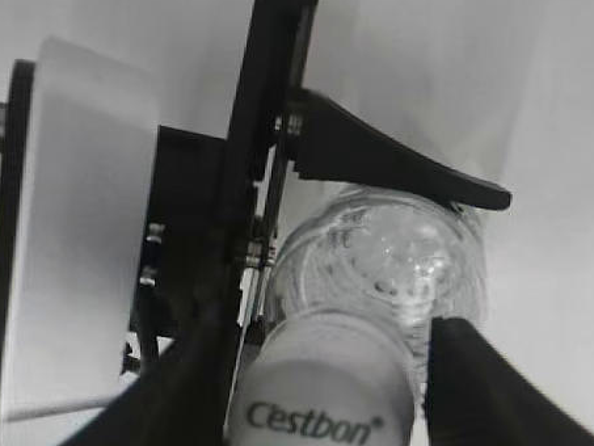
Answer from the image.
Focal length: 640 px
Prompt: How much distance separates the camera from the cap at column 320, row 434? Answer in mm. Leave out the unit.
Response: 107

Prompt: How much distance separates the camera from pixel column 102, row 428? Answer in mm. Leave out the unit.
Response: 84

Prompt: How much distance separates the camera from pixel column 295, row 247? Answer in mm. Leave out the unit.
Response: 170

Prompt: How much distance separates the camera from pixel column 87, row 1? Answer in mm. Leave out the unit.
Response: 286

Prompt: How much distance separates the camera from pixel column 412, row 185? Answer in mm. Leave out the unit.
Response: 187

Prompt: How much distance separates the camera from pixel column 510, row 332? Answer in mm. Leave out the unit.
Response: 268

